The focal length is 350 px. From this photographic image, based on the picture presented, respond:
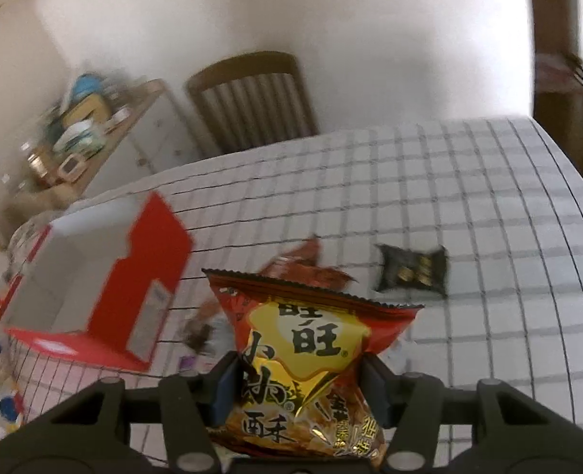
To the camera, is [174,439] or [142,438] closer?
[174,439]

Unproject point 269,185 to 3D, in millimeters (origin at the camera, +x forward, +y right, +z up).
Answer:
(527, -32, 76)

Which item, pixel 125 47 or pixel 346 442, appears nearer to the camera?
pixel 346 442

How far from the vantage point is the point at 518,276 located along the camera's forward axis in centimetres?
30.1

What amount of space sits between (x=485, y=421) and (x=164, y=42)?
130.3 centimetres

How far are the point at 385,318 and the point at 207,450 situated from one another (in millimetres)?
90

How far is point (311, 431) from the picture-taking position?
0.356 ft

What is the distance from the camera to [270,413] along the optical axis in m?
0.111

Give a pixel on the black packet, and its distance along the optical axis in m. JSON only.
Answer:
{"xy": [413, 268], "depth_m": 0.321}

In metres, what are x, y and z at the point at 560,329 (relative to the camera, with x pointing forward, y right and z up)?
(0.249, 0.245, -0.077)

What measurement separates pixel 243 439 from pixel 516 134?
53.4 cm

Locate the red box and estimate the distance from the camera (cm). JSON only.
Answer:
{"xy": [118, 295], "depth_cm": 34.9}

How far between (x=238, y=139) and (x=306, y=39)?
17.84 inches

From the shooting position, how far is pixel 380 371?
0.103 m

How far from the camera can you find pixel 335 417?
0.370 feet

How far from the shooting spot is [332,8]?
0.915m

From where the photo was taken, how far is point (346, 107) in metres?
1.165

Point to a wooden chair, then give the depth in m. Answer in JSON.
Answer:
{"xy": [252, 98], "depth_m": 1.153}

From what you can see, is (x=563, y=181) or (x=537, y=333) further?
(x=563, y=181)

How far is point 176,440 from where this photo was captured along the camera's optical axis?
2.35 inches
